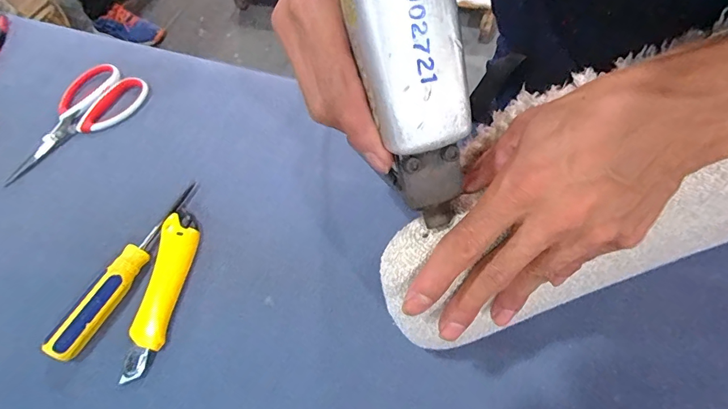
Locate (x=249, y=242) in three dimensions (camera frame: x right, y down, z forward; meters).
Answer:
(-0.116, 0.039, 0.442)

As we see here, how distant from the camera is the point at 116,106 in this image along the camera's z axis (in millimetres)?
542

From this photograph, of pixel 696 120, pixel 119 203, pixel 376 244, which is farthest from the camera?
pixel 119 203

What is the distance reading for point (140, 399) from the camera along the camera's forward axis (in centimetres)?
37.3

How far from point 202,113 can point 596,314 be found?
48.5cm

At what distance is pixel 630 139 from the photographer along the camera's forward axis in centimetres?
20.0

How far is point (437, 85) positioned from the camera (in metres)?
0.184

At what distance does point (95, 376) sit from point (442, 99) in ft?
1.291

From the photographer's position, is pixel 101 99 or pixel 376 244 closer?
pixel 376 244

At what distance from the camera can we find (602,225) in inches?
8.38

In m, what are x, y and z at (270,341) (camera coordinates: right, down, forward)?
(-0.085, 0.125, 0.397)

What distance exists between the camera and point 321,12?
0.203 m

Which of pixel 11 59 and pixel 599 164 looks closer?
pixel 599 164

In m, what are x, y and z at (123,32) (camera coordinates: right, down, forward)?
(-0.934, -0.669, 1.695)

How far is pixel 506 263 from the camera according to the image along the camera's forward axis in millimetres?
231

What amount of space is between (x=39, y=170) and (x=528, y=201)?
54.1cm

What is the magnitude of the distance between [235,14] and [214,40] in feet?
0.607

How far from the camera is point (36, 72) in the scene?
23.01 inches

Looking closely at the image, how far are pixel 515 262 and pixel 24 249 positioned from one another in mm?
496

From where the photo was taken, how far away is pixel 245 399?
0.376 m

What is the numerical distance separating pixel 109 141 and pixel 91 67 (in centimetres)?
13.3

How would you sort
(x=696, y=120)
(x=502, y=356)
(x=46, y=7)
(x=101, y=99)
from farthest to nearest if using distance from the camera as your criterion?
(x=46, y=7), (x=101, y=99), (x=502, y=356), (x=696, y=120)

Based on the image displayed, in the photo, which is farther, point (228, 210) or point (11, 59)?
point (11, 59)
